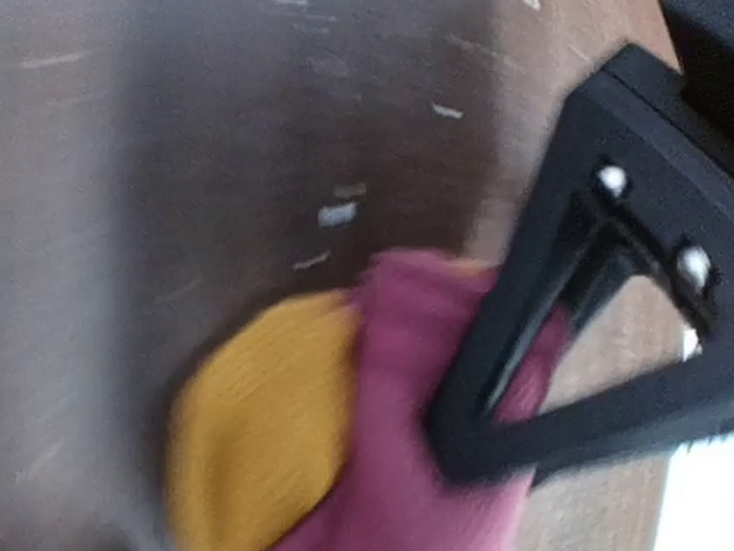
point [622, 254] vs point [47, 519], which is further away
point [622, 254]
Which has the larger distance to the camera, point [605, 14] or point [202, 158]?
point [605, 14]
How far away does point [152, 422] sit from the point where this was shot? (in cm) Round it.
around 10 centimetres
